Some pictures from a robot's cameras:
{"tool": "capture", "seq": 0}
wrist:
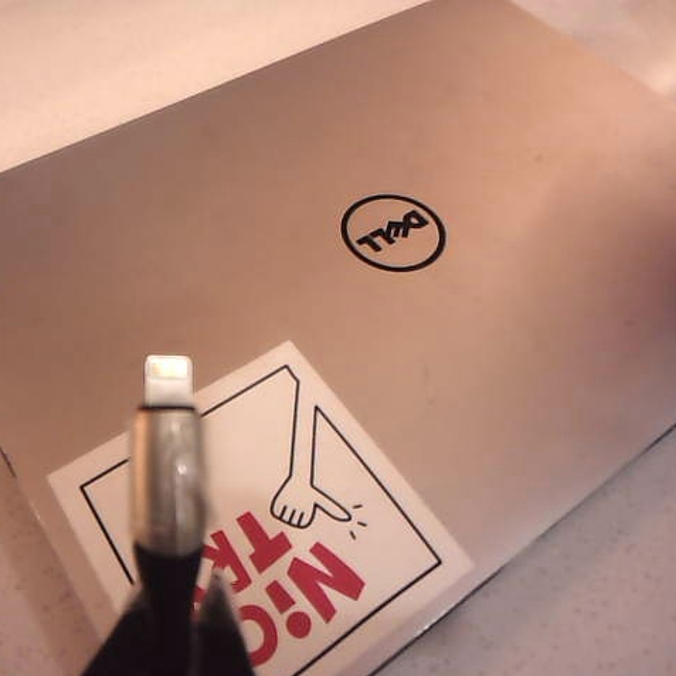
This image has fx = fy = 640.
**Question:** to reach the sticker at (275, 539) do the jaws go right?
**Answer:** Yes

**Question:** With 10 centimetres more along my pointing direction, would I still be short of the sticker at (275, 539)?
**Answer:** No

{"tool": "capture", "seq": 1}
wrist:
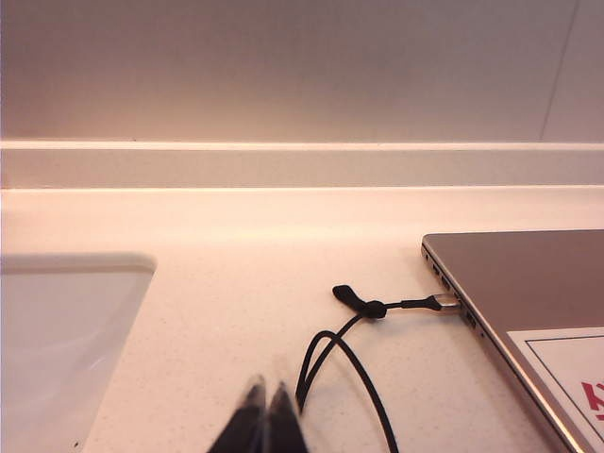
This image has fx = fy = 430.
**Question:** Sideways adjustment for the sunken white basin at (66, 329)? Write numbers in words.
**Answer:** Fifteen centimetres to the left

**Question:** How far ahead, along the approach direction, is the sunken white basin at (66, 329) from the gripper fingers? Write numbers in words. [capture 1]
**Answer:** Fifteen centimetres

